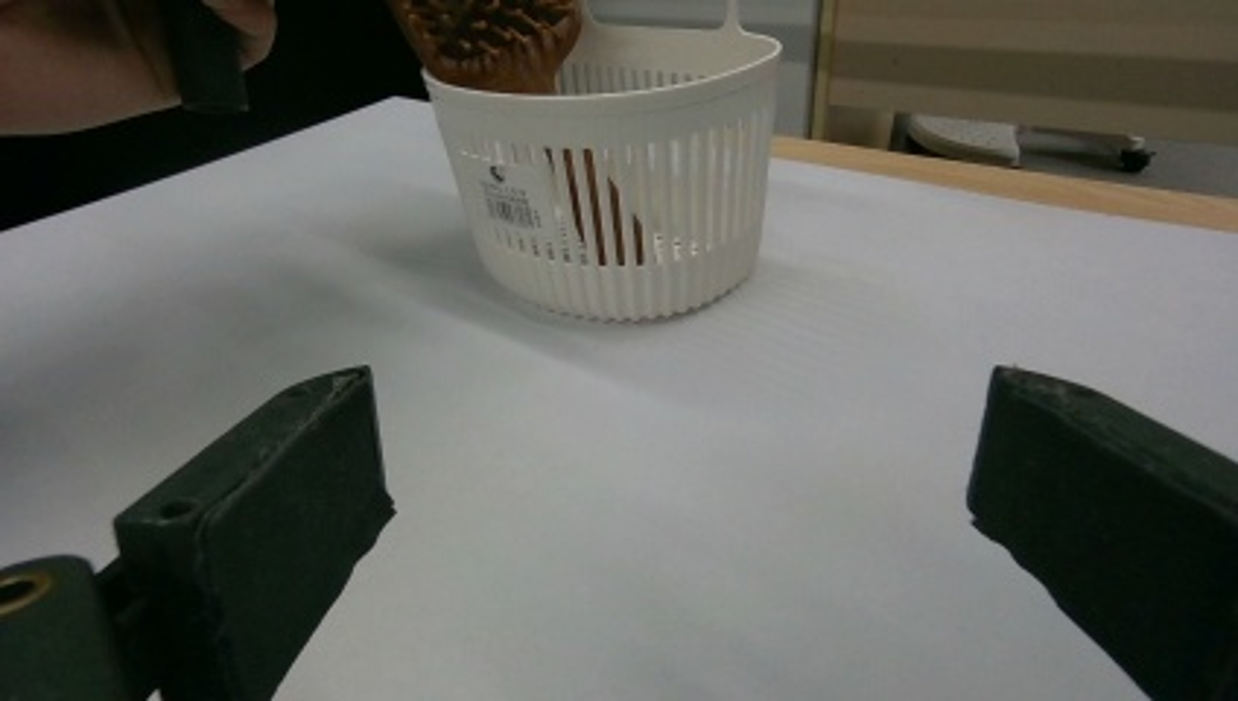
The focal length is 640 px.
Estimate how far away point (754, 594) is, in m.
0.176
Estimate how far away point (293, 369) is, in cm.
28.1
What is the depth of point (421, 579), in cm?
18.9
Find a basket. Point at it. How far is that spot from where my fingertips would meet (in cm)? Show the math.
Where the fingertips would meet: pixel (668, 386), depth ≈ 11.2 cm
Basket: pixel (611, 170), depth ≈ 23.9 cm
Forward = object depth - fingertip depth = 23.9 - 11.2 = 12.7 cm
Right of the fingertips ≈ -1.1 cm
Down from the fingertips ≈ -7.4 cm
Total distance = √(forward² + right² + down²) = √(12.7² + (-1.1)² + (-7.4)²) = 14.7 cm
